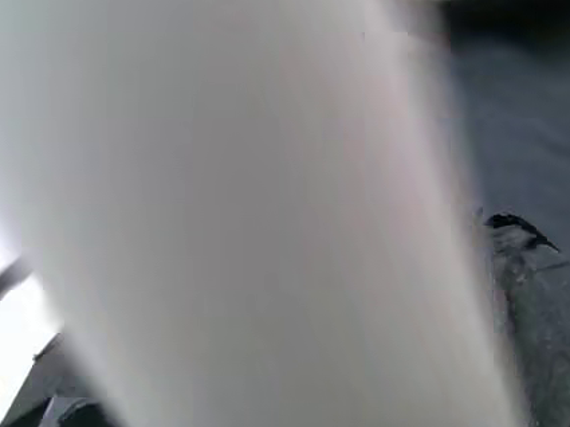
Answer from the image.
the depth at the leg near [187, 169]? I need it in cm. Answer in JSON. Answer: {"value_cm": 4.6}
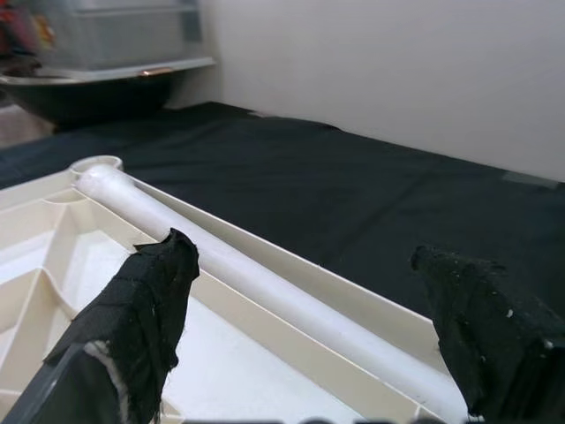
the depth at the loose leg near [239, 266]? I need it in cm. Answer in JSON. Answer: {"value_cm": 24.5}
